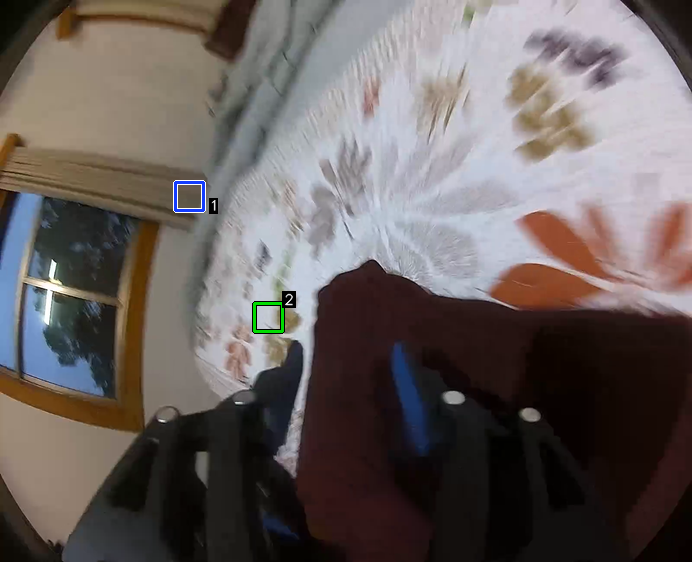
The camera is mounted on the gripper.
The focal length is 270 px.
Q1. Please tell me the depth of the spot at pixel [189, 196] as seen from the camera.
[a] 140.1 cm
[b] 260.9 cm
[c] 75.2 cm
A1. [a]

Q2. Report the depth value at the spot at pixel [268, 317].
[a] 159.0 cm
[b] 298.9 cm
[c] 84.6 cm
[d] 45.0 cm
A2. [d]

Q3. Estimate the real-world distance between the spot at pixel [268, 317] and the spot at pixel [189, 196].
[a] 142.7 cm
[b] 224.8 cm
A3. [a]

